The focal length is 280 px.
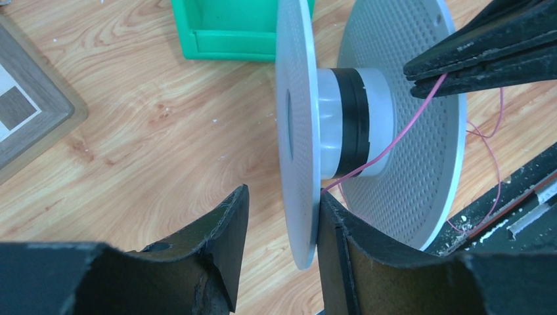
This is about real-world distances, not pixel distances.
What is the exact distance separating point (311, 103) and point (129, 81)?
0.862ft

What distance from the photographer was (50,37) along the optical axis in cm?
29.2

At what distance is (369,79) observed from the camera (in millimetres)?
176

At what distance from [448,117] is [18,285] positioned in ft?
0.47

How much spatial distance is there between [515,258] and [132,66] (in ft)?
1.13

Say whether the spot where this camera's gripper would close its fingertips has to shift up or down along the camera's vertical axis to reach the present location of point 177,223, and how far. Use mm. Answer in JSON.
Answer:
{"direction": "down", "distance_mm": 49}

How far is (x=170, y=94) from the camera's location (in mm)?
301

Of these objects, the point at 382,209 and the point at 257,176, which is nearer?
the point at 382,209

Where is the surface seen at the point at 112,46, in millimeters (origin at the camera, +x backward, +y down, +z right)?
(-297, -120, -181)

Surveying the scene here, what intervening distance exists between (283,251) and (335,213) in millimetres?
217

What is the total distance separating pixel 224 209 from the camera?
108 millimetres

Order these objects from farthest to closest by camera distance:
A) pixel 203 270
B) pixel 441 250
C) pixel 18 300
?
pixel 441 250, pixel 203 270, pixel 18 300

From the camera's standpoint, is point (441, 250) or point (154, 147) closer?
point (154, 147)

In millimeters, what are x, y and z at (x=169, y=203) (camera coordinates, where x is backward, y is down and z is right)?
(-297, 45, -119)

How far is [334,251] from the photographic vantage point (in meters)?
0.09

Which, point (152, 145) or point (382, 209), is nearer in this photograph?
point (382, 209)

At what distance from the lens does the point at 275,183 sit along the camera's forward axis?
1.008 ft

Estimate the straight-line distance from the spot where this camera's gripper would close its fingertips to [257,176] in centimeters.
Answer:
15.9

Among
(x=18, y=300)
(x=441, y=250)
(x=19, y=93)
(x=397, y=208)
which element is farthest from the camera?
(x=441, y=250)

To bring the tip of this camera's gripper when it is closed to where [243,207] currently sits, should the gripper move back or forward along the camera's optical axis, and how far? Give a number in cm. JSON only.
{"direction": "back", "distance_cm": 2.5}

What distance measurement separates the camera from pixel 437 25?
13.0cm

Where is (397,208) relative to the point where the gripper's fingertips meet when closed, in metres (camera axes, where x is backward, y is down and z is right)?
(-0.019, 0.011, 0.069)

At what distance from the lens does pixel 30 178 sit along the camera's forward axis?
286mm

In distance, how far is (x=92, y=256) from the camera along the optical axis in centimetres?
3.3

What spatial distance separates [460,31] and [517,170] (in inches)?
13.11

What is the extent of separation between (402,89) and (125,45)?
0.28m

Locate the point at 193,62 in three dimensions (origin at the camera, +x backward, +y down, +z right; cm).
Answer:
(-30.4, -10.6, -9.7)
